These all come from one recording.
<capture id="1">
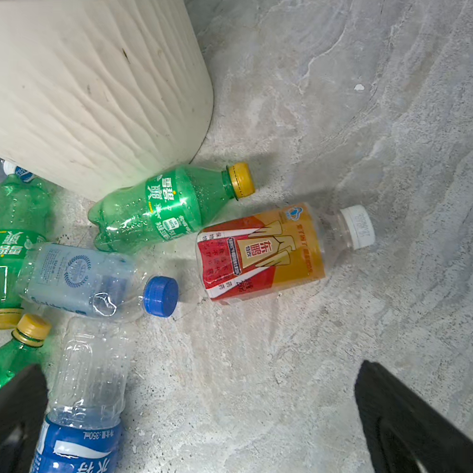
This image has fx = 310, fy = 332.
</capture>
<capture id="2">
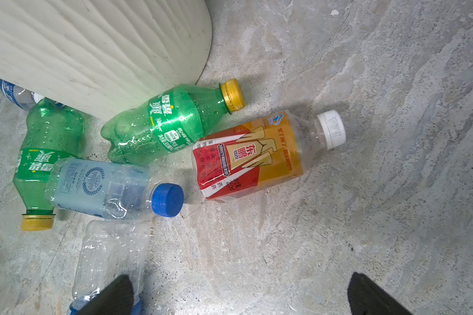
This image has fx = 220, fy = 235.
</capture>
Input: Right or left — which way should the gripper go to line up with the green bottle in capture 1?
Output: left
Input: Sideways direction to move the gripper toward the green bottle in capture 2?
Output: left
